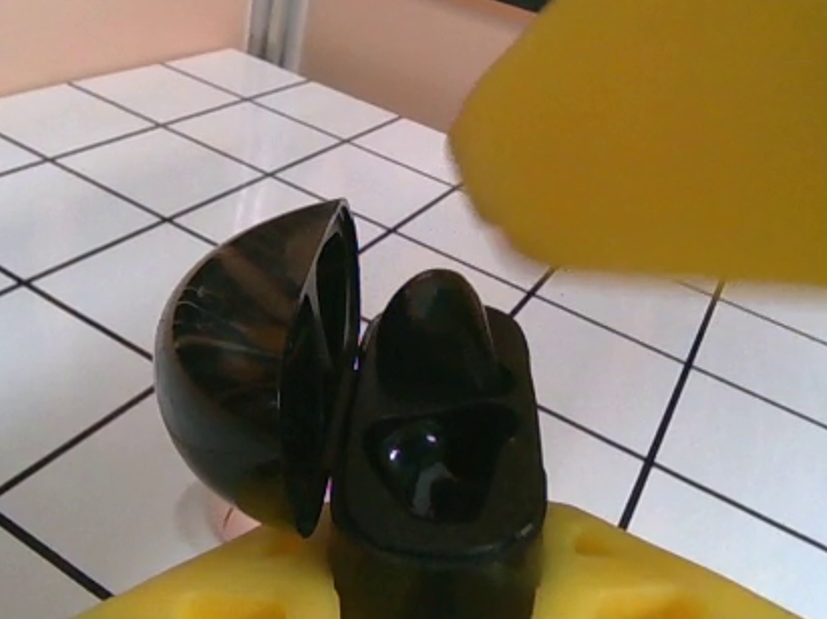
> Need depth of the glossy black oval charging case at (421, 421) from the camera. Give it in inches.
3.1 in
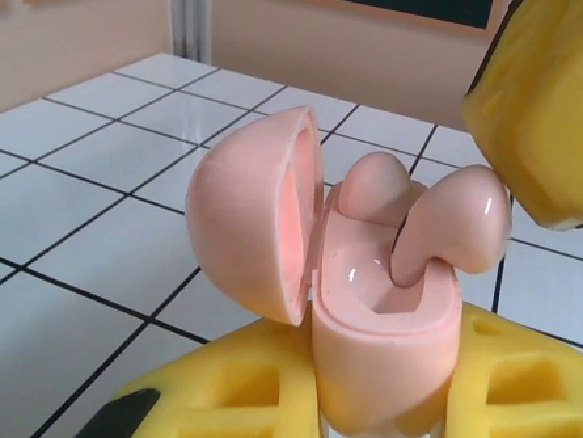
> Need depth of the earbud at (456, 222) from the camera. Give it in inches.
3.0 in
